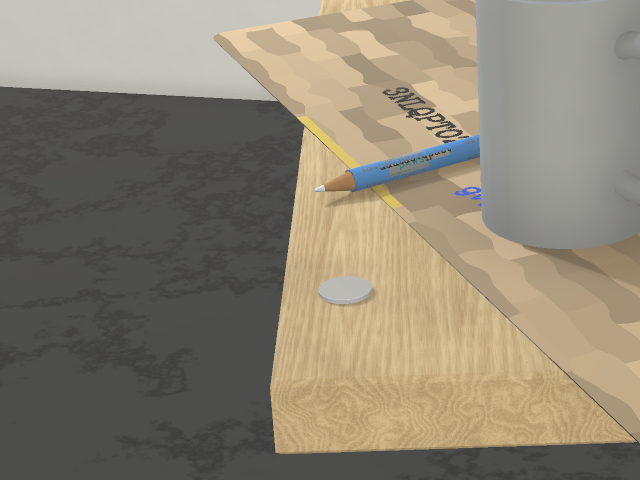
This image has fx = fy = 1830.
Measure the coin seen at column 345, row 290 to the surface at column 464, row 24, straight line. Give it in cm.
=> 32.1 centimeters.
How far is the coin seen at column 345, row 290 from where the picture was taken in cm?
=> 68.1 centimeters.
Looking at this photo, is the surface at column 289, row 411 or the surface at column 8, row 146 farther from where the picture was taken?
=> The surface at column 8, row 146.
